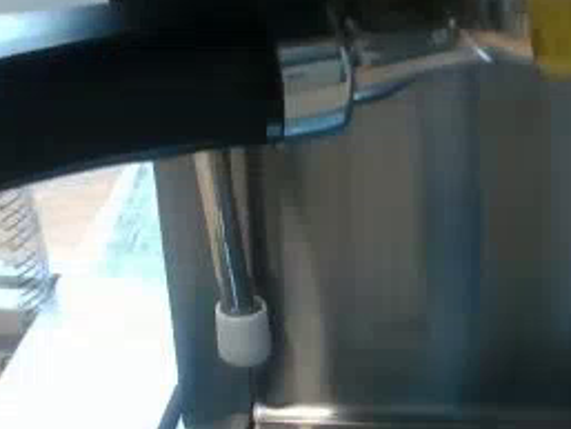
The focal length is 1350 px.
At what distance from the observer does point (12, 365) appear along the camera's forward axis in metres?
0.39

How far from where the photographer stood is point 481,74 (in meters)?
0.30

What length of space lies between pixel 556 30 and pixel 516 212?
10.3cm

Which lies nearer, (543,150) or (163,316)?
(543,150)

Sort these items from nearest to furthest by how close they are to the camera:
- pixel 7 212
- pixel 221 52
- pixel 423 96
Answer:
pixel 221 52
pixel 423 96
pixel 7 212

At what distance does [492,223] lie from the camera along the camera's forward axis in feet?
1.03

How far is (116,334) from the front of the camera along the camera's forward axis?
0.40 m

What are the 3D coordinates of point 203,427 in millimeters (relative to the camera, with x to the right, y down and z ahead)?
(-22, 56, 358)

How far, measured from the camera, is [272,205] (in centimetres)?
32.2

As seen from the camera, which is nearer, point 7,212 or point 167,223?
point 167,223

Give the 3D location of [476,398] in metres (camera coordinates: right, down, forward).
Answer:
(0.049, 0.047, 0.343)

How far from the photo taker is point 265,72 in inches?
8.88

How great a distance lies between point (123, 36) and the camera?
22.3 centimetres

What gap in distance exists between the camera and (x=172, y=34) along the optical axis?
22.4 centimetres

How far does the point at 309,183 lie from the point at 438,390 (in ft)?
0.22

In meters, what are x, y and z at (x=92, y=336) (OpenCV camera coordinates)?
(-0.055, 0.035, 0.399)

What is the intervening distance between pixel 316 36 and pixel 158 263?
0.21 metres

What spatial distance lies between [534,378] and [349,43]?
0.14m

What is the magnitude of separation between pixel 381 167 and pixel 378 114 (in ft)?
0.04

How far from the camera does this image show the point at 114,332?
15.75 inches

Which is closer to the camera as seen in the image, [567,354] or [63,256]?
[567,354]

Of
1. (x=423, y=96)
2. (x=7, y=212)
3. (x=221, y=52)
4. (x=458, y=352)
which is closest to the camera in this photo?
(x=221, y=52)

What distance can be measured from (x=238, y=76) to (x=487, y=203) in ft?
0.34
